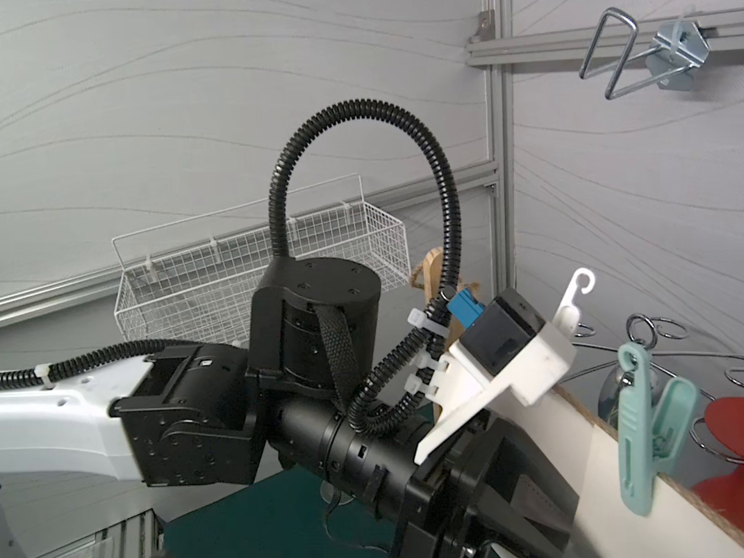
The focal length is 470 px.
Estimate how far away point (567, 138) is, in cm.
68.3
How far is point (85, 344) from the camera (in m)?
0.650
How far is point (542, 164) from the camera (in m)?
0.742
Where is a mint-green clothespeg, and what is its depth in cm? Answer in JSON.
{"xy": [651, 430], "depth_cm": 19.5}
